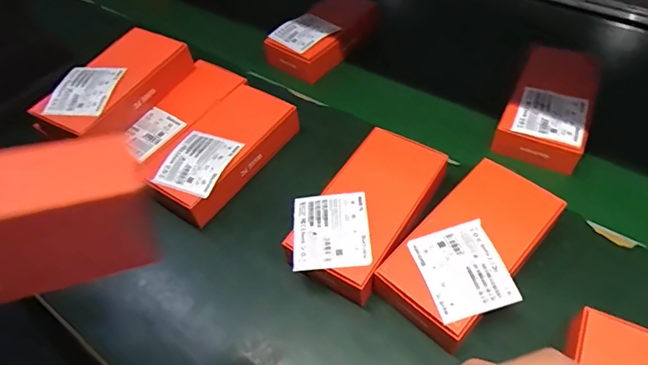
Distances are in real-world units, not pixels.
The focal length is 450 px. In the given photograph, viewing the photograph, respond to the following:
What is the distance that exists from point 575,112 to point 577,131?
3.3cm

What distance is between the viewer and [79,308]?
43.1cm

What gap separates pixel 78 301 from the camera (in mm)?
428

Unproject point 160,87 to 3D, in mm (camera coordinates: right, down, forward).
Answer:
(-232, -136, 641)

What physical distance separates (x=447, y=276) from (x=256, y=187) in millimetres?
253

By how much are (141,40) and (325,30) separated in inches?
10.89

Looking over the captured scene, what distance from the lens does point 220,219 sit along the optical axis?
1.698 feet

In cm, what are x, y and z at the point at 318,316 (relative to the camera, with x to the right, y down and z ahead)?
(-0.6, 14.3, 48.2)

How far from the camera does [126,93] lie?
0.60 m

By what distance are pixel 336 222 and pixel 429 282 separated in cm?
10.6

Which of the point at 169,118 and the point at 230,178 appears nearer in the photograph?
the point at 230,178

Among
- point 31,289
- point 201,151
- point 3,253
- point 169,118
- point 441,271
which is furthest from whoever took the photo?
point 169,118

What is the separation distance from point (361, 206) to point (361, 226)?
23 millimetres

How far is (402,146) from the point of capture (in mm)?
513

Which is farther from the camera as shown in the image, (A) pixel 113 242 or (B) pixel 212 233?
(B) pixel 212 233

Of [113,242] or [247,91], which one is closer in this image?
[113,242]

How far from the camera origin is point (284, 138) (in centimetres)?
59.1

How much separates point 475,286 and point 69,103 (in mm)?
559

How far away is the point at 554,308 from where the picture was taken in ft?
1.34

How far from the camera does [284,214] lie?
0.51m

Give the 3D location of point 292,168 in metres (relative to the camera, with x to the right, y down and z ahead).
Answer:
(-0.040, -0.018, 0.558)

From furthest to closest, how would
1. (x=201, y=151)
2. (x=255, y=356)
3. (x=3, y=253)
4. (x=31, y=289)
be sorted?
(x=201, y=151) → (x=255, y=356) → (x=31, y=289) → (x=3, y=253)

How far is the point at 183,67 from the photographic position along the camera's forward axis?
0.68m
